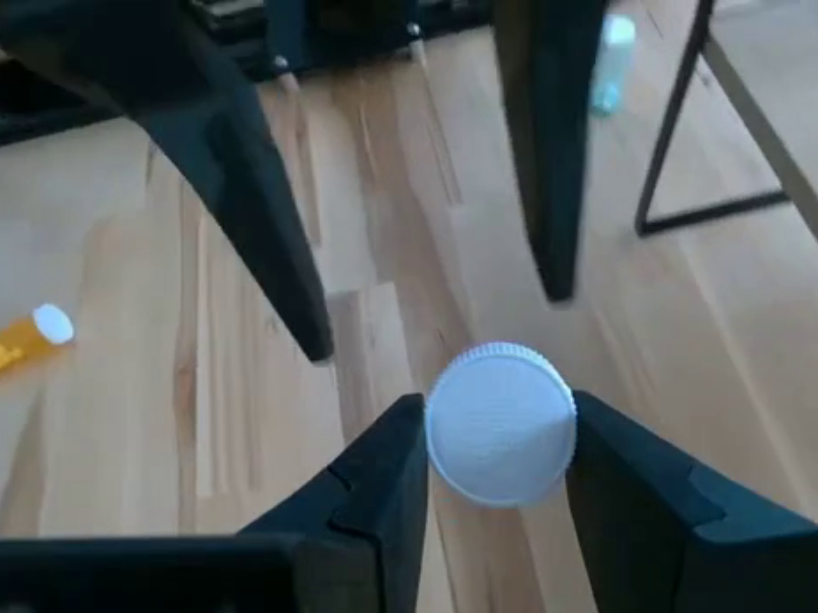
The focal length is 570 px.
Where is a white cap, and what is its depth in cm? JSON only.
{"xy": [499, 424], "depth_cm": 9.4}
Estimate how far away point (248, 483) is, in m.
0.32
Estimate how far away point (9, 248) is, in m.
0.42
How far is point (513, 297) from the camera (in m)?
0.35
